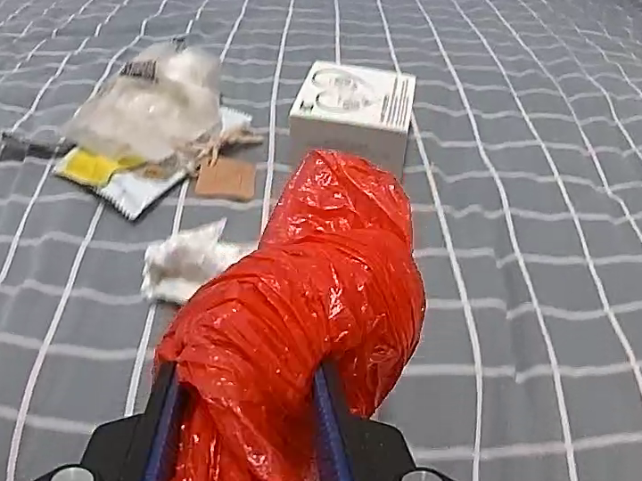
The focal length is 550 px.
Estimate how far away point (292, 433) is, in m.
0.102
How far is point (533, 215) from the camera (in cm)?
30.2
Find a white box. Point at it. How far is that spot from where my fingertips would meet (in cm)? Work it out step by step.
Where the fingertips would meet: pixel (257, 397), depth ≈ 12.9 cm
White box: pixel (345, 109), depth ≈ 31.4 cm
Ahead = object depth - fingertip depth = 31.4 - 12.9 = 18.5 cm
Right of the fingertips ≈ 5.4 cm
Down from the fingertips ≈ -11.7 cm
Straight-line distance = √(ahead² + right² + down²) = √(18.5² + 5.4² + (-11.7)²) = 22.5 cm
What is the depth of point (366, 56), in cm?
45.2
